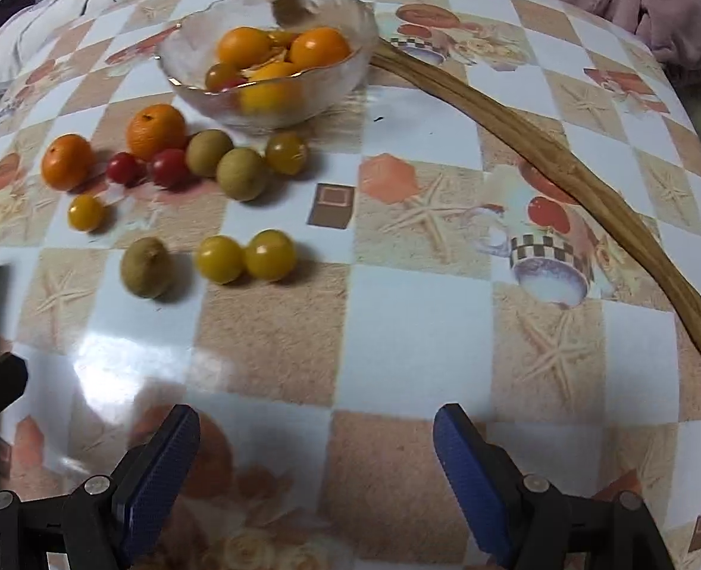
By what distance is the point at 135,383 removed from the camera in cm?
14.6

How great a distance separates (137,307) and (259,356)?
7.0 centimetres

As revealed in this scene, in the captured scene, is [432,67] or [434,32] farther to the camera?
[434,32]

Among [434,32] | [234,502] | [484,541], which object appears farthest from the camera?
[434,32]

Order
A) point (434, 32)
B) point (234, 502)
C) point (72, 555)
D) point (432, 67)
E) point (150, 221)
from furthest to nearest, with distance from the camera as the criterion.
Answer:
point (434, 32) → point (432, 67) → point (150, 221) → point (234, 502) → point (72, 555)

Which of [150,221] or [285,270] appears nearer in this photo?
[285,270]

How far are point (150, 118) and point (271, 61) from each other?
7.7 centimetres

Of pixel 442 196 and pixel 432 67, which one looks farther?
pixel 432 67

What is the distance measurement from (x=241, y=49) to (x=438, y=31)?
156 mm

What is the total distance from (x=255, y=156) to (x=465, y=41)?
0.201 meters

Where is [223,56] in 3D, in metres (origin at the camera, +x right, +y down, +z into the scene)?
(-0.076, -0.148, 0.192)

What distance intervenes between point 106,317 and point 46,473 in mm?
98

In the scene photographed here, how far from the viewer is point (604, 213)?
167 mm

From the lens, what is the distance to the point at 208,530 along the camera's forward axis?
0.404 ft

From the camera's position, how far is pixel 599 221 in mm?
172

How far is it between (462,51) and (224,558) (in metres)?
0.343

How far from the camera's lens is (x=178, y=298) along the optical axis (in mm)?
161

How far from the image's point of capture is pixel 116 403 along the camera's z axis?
0.142 meters

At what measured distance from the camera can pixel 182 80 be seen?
17.8 centimetres

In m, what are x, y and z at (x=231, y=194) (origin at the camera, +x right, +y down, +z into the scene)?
(-0.056, -0.044, 0.166)

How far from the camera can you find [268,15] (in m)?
0.209

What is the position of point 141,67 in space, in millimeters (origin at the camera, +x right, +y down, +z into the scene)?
(-169, -190, 233)

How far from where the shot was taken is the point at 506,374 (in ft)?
0.484
